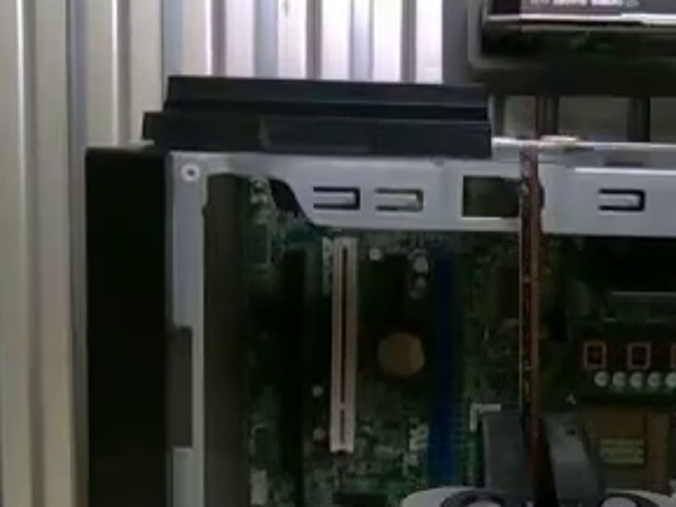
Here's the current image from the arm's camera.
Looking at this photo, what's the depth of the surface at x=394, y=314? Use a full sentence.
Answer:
The surface at x=394, y=314 sits 15.2 inches from the camera.
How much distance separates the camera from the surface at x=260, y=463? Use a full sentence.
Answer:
In this image, the depth of the surface at x=260, y=463 is roughly 15.9 inches.
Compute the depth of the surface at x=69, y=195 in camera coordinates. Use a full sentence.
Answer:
The camera's distance to the surface at x=69, y=195 comes out to 16.0 inches.
